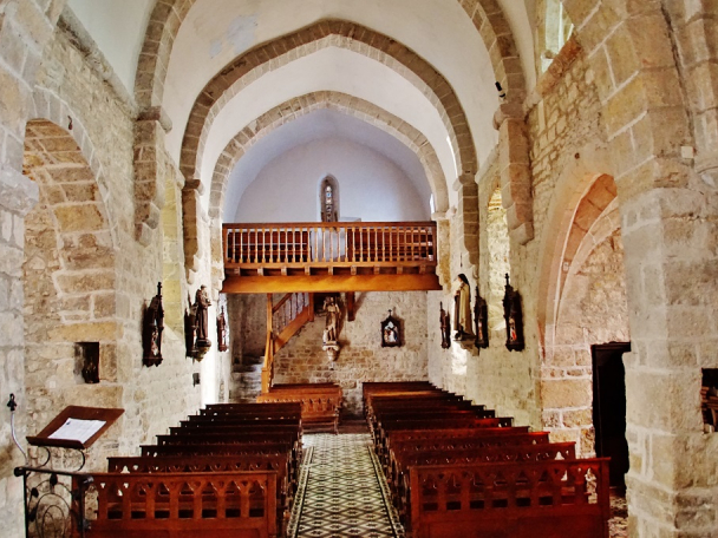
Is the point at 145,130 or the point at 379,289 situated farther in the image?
the point at 379,289

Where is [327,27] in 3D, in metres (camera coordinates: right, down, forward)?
(-0.53, -4.11, 11.14)

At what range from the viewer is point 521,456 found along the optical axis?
233 inches

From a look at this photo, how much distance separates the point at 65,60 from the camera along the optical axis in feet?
18.7

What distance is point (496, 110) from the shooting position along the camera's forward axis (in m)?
8.25

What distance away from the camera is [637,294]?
443 cm

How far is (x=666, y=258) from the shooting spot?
4.14 metres

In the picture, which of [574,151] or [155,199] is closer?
[574,151]

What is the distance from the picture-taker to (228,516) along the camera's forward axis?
230 inches

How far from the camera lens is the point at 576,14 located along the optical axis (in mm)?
4818

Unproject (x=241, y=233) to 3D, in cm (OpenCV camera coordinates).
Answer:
(-254, -78, 1415)

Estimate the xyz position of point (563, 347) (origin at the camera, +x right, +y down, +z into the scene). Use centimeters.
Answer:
(242, 93, 769)

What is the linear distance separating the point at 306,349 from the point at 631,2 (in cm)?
1410

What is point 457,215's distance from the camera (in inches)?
476

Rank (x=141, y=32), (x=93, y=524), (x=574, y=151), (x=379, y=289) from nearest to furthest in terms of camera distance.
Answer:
(x=93, y=524) < (x=574, y=151) < (x=141, y=32) < (x=379, y=289)

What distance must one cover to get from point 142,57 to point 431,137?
691cm

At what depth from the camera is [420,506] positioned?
511 centimetres

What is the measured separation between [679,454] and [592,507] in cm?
152

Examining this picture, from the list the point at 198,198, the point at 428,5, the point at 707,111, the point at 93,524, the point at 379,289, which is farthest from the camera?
the point at 379,289

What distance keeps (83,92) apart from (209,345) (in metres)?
5.76

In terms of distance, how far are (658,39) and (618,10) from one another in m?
0.35

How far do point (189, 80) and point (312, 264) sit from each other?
498 centimetres

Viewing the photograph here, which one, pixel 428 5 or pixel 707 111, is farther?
pixel 428 5
